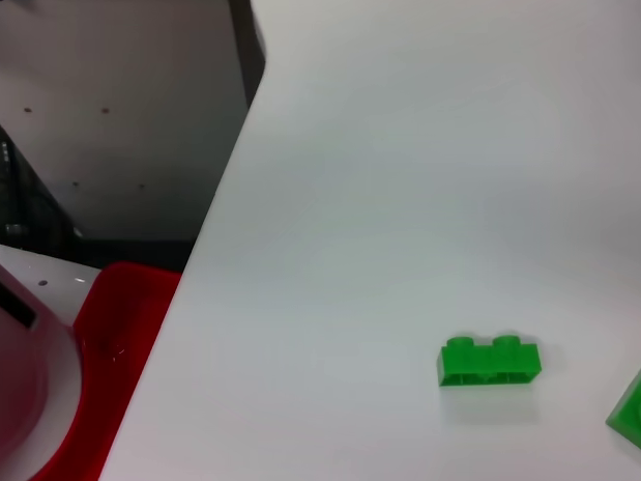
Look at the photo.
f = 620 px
(1) Between the spot at pixel x=239, y=362 and the spot at pixel x=327, y=110, which is further from where the shot was taken?
Solution: The spot at pixel x=327, y=110
(2) Camera-to-spot at pixel x=116, y=197 range? Answer in centimeters.
Solution: Approximately 101.4 cm
(3) Which is further off, the spot at pixel x=507, y=21 or the spot at pixel x=513, y=383?
Solution: The spot at pixel x=507, y=21
(4) Which is farther from the spot the photo was taken from, the spot at pixel x=400, y=76 or the spot at pixel x=431, y=378?
Solution: The spot at pixel x=400, y=76
